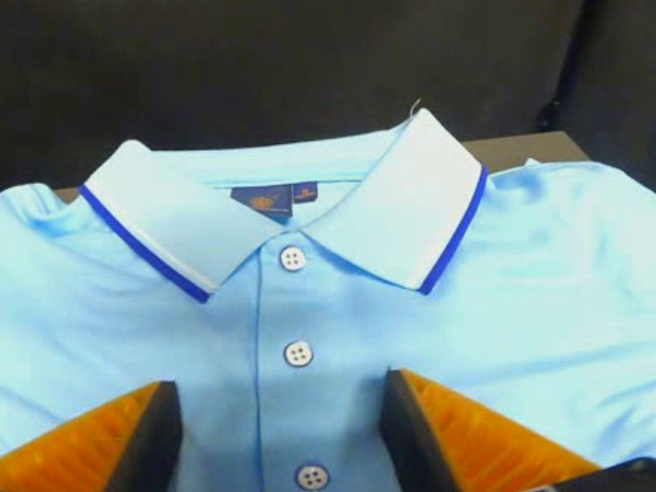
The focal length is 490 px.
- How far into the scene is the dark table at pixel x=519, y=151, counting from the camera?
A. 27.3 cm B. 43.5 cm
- A
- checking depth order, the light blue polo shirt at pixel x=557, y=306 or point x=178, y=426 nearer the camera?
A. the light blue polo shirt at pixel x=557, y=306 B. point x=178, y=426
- B
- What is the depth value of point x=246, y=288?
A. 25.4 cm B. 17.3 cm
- B
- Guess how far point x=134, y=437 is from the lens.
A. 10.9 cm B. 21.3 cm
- A
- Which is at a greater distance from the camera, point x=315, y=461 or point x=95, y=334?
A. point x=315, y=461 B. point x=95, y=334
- B
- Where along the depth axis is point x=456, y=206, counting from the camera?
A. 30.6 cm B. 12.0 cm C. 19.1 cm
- C
